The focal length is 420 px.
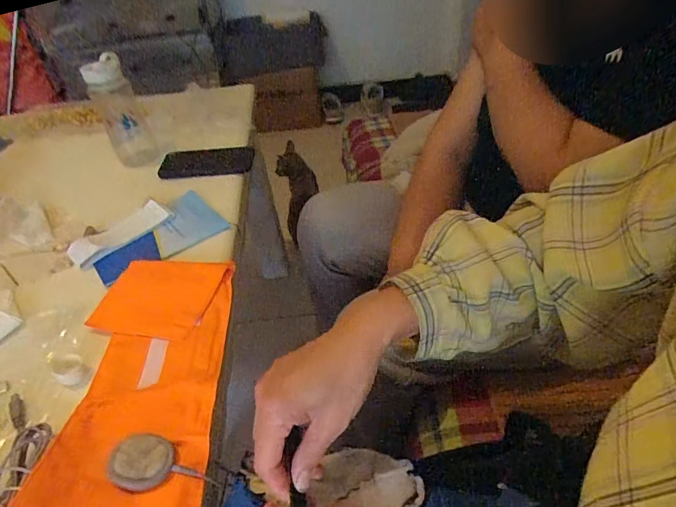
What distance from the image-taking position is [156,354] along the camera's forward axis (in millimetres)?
437

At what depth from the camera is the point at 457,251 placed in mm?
339

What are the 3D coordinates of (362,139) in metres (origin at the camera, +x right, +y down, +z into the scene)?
(0.079, -0.365, 1.332)

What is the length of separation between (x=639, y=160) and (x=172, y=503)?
0.440 m

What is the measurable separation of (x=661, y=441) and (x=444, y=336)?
0.513ft

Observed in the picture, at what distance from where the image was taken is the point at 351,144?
1358mm

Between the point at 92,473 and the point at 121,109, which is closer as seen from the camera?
the point at 92,473

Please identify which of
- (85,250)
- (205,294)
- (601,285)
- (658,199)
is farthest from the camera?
(85,250)

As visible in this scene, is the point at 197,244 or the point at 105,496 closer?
the point at 105,496

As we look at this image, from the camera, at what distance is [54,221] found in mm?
668

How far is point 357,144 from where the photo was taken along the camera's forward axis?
1313 millimetres

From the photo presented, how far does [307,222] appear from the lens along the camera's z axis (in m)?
0.875

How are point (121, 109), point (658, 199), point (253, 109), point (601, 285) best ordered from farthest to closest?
point (253, 109)
point (121, 109)
point (601, 285)
point (658, 199)

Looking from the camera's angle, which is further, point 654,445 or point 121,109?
point 121,109

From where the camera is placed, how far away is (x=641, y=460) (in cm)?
21.8

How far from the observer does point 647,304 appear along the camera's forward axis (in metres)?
0.315

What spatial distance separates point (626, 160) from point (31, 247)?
0.755m

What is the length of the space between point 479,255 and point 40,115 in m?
1.164

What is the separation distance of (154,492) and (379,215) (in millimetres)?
656

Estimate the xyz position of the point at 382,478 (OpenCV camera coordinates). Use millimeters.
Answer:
(39, 200, 370)

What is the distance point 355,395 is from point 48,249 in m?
0.560

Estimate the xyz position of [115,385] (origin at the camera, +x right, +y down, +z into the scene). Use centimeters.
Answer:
(-22.2, 13.2, 41.6)

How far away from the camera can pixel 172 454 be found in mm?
353
